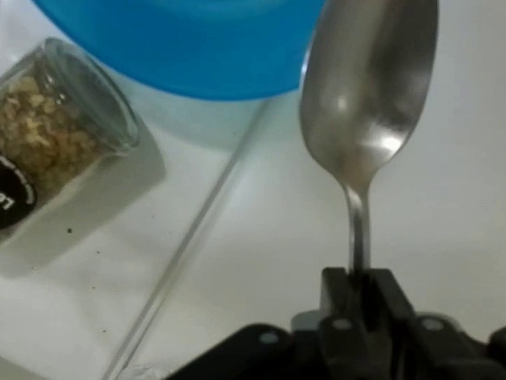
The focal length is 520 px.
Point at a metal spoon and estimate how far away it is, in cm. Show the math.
Pixel: (370, 86)
Opposite edges: (299, 110), (411, 133)
Apparent size = sqrt((411 - 299)**2 + (133 - 110)**2) = 114 px
Actual size ~ 3.7 cm
Depth = focal length * actual size / apparent size = 520 * 3.7 / 114 = 16.9 cm
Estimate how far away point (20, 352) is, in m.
0.279
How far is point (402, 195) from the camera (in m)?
0.254
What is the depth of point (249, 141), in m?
0.220
